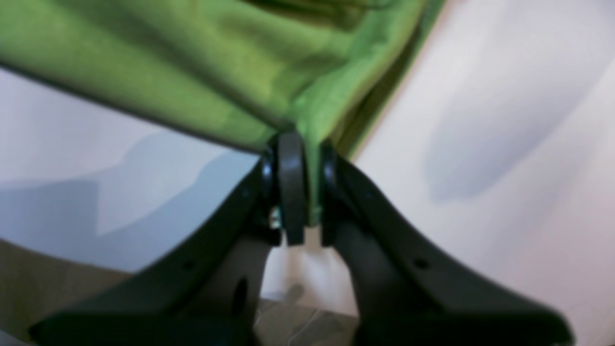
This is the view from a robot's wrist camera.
Pixel (427, 111) appears at a camera distance of 13 cm.
Comparing pixel (234, 224) with pixel (506, 206), the nearer to the camera is pixel (234, 224).
Along the camera's viewing axis, pixel (94, 142) is 10 cm out.
The depth of pixel (503, 142) is 15 cm.
Comparing pixel (471, 128) and pixel (227, 216), the more distant object is pixel (471, 128).
Pixel (427, 111) and pixel (94, 142) sit about 14 cm from each other.
